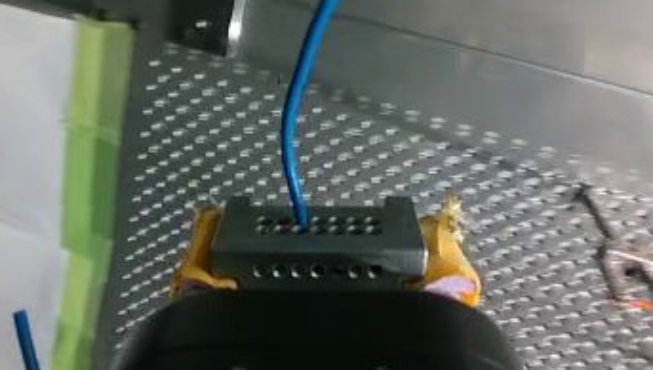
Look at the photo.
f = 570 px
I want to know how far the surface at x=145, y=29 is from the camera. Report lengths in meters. 0.450 meters.
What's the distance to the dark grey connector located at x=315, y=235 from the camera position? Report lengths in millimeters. 115 millimeters.
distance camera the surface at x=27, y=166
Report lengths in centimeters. 51.6 centimeters.
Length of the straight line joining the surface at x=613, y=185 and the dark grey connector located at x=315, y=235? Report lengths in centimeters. 36.4 centimeters.
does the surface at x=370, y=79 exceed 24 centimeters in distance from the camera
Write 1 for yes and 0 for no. 1
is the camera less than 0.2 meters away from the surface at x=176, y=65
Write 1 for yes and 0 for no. 0
